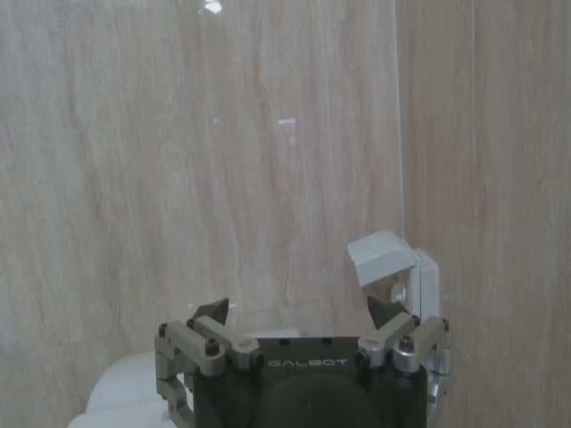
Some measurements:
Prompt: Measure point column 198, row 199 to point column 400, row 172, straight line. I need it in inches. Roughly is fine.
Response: 18 in

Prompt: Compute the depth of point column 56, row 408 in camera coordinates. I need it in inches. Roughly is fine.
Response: 29 in

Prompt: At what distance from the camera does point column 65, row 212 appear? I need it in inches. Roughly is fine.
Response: 26 in

